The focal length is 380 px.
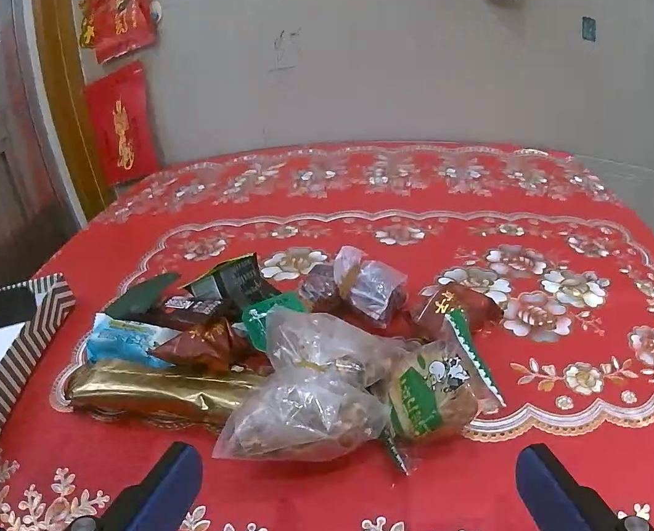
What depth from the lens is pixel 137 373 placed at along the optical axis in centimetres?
20.9

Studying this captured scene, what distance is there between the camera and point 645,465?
13.6 centimetres

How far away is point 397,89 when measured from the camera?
0.625 metres

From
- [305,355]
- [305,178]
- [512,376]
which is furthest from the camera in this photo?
[305,178]

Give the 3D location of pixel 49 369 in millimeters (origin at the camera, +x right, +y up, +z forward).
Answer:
(-254, -79, 267)

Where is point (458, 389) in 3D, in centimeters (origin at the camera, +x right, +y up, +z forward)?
(6.1, -5.6, 16.0)

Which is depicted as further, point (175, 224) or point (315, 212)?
point (175, 224)

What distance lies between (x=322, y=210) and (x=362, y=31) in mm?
389

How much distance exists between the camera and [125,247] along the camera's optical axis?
0.440 m

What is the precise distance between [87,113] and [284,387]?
2.836 feet

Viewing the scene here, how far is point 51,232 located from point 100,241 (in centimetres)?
35.6

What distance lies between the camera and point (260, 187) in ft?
1.730

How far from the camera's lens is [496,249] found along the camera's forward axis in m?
0.335

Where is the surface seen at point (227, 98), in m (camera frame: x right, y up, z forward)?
(-0.195, 0.331, 0.676)

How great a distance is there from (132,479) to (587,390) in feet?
0.945

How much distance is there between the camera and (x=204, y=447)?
0.194 metres

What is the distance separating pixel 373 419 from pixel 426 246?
21.7 centimetres

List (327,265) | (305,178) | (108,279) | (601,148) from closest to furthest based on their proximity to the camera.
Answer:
(327,265), (108,279), (305,178), (601,148)

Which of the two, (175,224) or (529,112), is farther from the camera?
(529,112)

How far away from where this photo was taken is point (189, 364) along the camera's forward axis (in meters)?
0.211

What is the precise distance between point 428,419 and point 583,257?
0.268 metres

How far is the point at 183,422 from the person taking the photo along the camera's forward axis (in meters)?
0.212

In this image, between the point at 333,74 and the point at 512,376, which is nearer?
the point at 512,376
